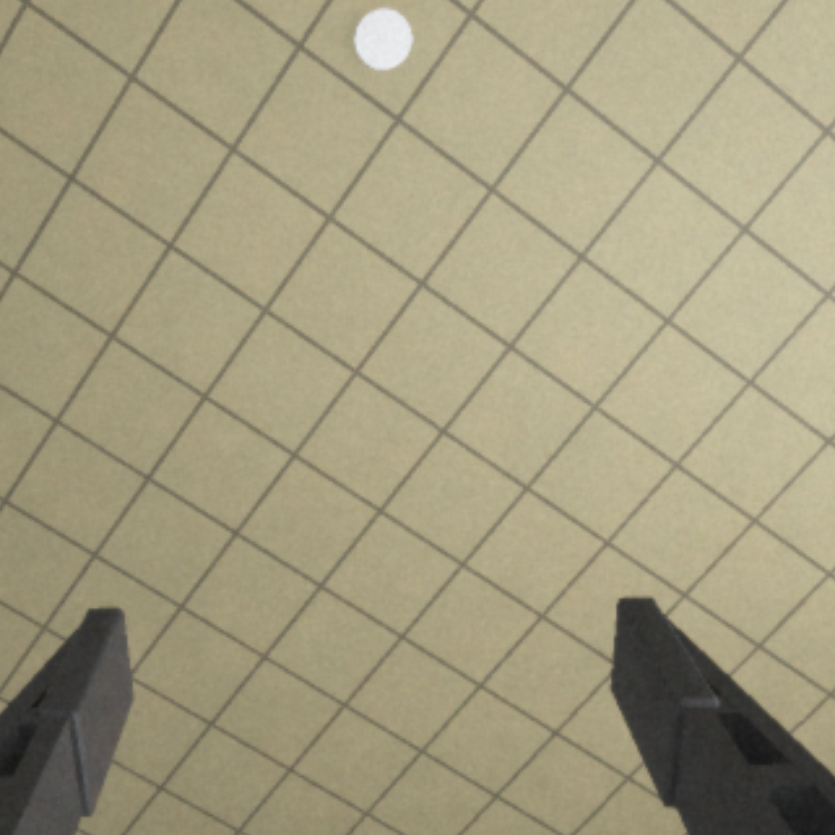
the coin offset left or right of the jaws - right: 0.011 m
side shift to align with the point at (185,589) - left: 0.078 m
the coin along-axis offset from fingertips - 0.242 m
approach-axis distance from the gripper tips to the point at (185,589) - 0.241 m
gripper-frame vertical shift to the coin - up: 0.103 m
